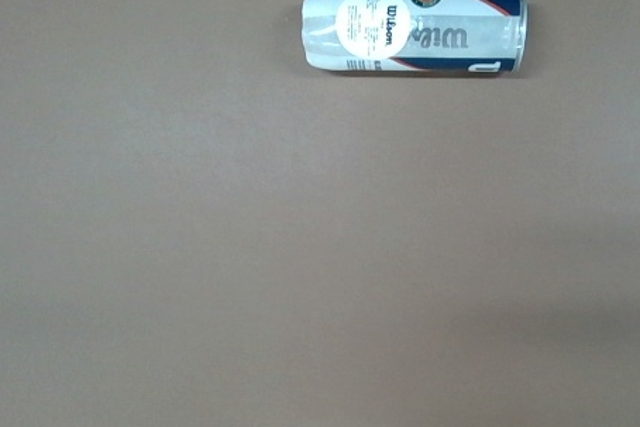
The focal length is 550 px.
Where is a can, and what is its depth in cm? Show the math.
Pixel: (412, 31)
Edges: (302, 30), (526, 32)
Span in pixels = √((526 − 302)² + (32 − 30)²) = 224 px
Physical span ≈ 21.0 cm
Distance = focal length × physical span / span in pixels = 550 × 21.0 / 224 = 51.6 cm
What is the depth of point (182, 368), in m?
0.644
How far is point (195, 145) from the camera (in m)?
0.603
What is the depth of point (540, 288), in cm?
61.1
